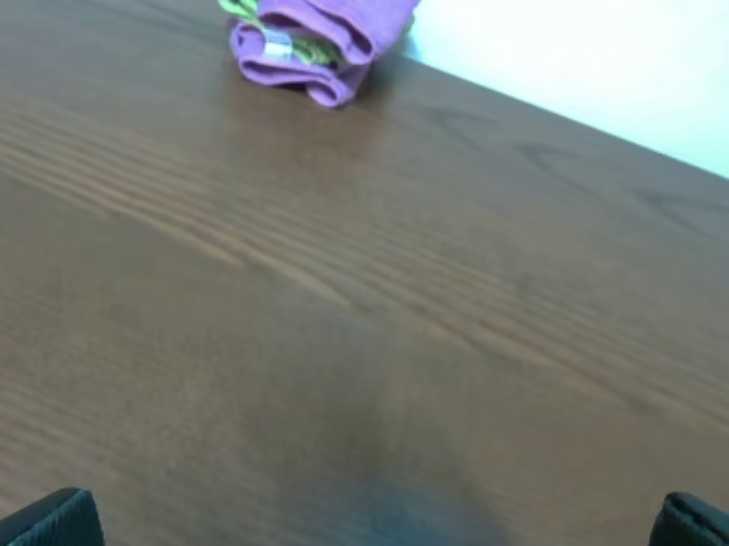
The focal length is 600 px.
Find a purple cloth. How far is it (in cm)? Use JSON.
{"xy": [332, 86], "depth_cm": 45.7}
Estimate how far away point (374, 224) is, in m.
0.38
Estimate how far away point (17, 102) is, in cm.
37.1
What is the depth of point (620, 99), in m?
0.57
